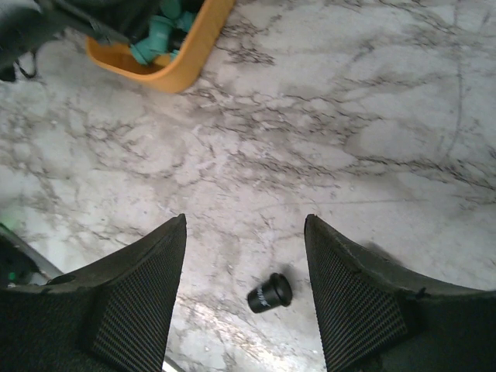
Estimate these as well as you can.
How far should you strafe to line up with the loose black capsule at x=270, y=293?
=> Right: 0.026 metres.
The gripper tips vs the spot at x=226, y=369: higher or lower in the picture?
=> Higher.
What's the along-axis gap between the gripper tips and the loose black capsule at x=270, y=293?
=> 0.034 metres.
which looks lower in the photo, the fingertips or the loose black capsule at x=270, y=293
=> The loose black capsule at x=270, y=293.
